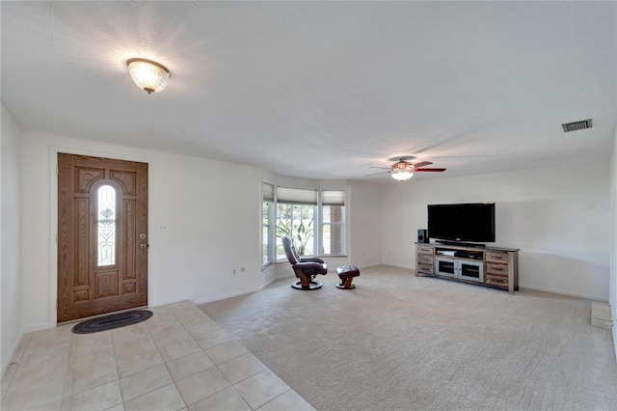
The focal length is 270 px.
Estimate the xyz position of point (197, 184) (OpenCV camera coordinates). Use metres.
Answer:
(-1.90, -0.35, 4.62)

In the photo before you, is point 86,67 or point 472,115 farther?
point 472,115

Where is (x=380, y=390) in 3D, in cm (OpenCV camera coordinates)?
(62, 159, 233)

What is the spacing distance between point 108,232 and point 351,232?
5363 mm

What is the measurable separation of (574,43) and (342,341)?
324 centimetres

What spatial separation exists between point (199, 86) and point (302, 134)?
1.41 metres

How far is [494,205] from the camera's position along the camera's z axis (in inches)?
226

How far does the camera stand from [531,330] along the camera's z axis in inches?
139

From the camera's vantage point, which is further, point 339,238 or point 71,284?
point 339,238

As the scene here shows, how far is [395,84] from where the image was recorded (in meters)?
2.04

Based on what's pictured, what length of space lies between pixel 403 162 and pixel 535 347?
2.75 metres

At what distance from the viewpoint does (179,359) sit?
2.66m

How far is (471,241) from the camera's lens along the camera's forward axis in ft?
19.4

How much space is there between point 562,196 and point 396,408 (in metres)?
5.53

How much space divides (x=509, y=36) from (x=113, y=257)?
16.1 ft

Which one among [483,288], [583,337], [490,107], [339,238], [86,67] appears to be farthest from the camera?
[339,238]

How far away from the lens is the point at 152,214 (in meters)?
4.17

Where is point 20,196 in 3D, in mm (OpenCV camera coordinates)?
(-3404, -108, 3199)

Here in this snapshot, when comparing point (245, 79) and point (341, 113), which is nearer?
point (245, 79)

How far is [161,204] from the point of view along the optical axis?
4.25 metres

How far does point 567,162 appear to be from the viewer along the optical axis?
15.9ft

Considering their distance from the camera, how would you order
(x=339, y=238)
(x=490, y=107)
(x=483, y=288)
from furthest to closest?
(x=339, y=238)
(x=483, y=288)
(x=490, y=107)

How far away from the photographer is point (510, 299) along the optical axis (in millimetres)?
4820
